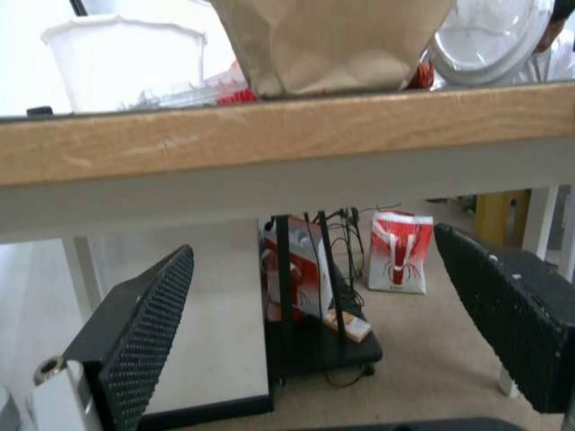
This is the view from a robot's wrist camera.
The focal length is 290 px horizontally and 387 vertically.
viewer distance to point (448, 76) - 24.8 cm
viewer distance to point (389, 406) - 95.7 cm
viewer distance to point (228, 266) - 85.0 cm
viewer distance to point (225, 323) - 89.0 cm
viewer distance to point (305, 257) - 105.8 cm
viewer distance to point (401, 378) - 105.7 cm
